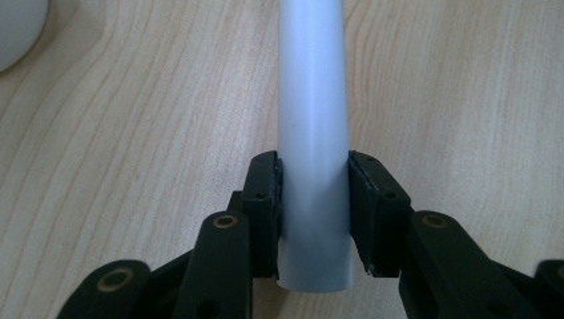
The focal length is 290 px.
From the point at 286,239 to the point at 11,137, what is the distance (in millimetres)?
116

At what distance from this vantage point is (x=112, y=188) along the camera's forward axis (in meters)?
0.112

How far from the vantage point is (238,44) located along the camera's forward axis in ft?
0.400

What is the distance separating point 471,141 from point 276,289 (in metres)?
0.100

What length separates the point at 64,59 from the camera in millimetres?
118

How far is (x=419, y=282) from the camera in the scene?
0.066 metres

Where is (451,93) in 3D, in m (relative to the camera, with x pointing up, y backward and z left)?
(0.028, -0.122, -0.072)

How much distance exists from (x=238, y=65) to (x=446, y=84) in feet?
0.290

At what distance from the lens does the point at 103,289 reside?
0.179 ft

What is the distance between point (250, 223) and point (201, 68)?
0.251ft

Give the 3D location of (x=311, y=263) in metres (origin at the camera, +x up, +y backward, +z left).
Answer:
(-0.030, -0.083, -0.009)

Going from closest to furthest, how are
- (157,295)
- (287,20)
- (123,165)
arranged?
1. (157,295)
2. (287,20)
3. (123,165)

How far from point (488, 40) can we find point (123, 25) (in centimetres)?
15.8

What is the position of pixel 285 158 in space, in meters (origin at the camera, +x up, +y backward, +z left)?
(0.000, -0.090, -0.001)

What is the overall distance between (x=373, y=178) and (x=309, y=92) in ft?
0.106

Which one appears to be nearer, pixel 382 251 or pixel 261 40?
pixel 382 251

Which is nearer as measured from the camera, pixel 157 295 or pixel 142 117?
pixel 157 295

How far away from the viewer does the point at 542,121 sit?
0.399ft

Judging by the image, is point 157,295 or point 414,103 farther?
point 414,103

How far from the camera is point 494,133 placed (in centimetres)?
12.0

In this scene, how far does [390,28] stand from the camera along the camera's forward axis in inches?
4.92

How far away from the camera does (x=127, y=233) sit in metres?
0.110

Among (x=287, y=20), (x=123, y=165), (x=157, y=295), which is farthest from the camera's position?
(x=123, y=165)
